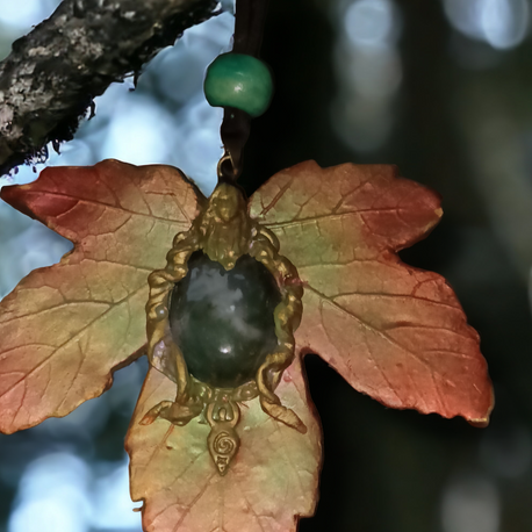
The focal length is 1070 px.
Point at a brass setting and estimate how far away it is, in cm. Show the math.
Position in the image: (167, 357)
Edge pixels: (218, 471), (228, 182)
Apparent size = sqrt((228 - 218)**2 + (471 - 182)**2) = 289 px
Physical size ~ 4.0 cm
Depth = focal length * physical size / apparent size = 1070 * 4.0 / 289 = 14.8 cm
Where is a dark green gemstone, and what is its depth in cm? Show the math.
Position in the image: (224, 320)
Edge pixels: (220, 264), (222, 386)
Apparent size = sqrt((222 - 220)**2 + (386 - 264)**2) = 122 px
Physical size ~ 1.7 cm
Depth = focal length * physical size / apparent size = 1070 * 1.7 / 122 = 14.9 cm
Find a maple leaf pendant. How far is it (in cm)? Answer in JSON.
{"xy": [202, 407], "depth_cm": 15.0}
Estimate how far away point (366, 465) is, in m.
0.18
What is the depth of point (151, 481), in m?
0.15
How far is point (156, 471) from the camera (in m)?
0.15
